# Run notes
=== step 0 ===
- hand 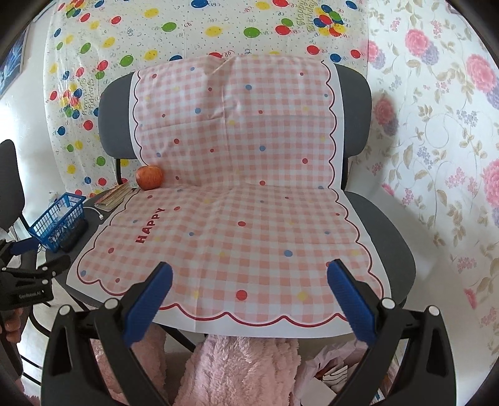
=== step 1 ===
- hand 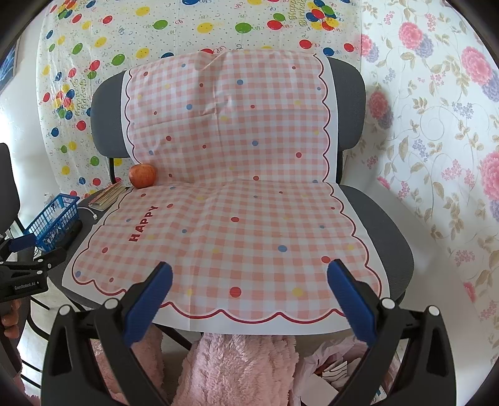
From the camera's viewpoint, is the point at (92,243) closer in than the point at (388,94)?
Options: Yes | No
Yes
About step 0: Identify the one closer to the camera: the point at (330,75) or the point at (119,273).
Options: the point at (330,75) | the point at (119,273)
the point at (119,273)
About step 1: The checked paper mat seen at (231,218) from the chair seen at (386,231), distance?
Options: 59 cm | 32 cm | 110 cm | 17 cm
32 cm
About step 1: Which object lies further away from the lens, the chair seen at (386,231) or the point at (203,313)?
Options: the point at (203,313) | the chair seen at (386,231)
the chair seen at (386,231)
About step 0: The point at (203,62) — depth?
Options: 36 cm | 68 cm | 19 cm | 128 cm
36 cm
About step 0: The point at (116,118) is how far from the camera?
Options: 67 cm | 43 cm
43 cm
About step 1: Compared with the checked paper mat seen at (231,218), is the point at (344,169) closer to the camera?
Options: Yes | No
No
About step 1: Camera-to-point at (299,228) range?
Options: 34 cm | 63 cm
34 cm
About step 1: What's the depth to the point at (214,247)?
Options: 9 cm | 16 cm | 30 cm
30 cm
